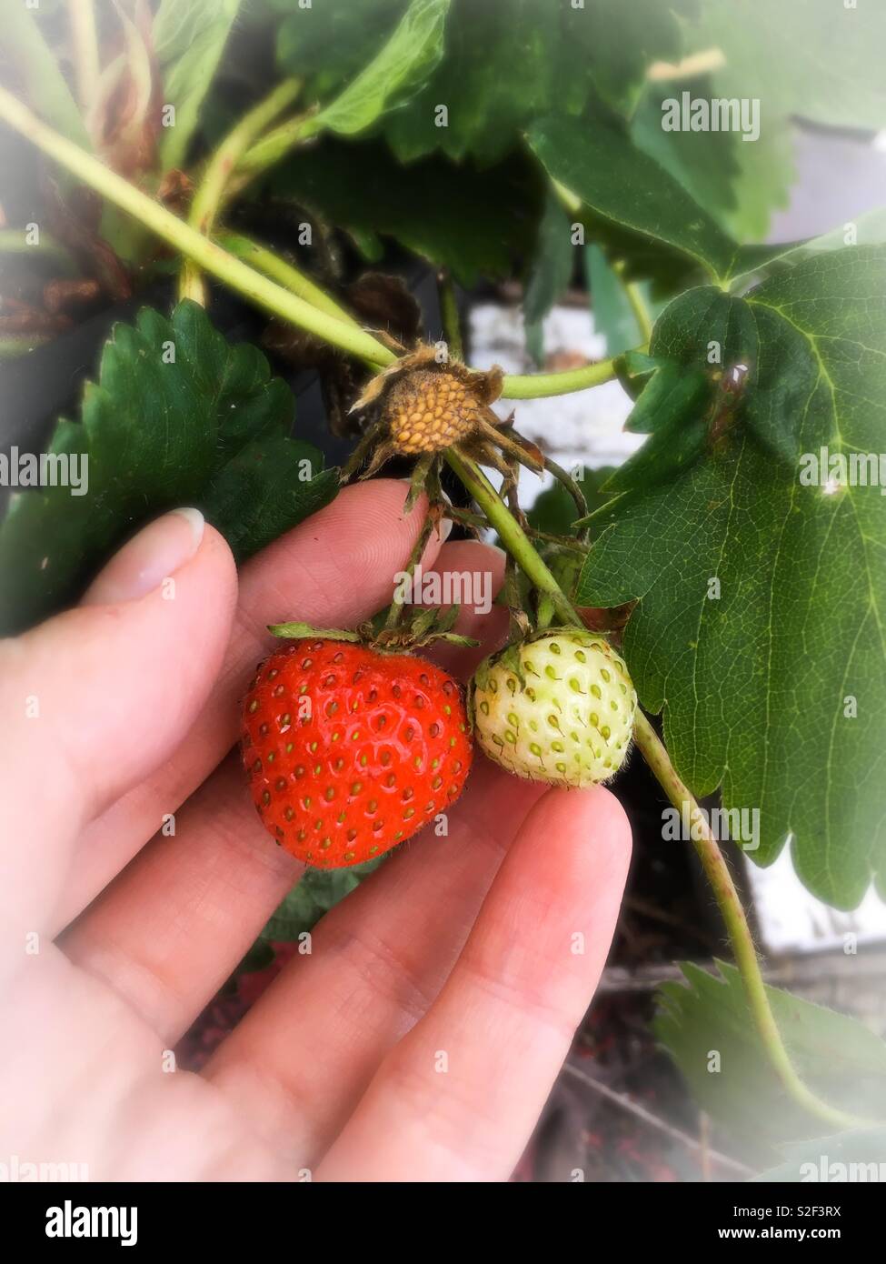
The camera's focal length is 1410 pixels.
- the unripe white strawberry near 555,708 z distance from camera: 16 cm
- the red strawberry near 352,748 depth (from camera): 16 cm
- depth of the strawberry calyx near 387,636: 17 cm
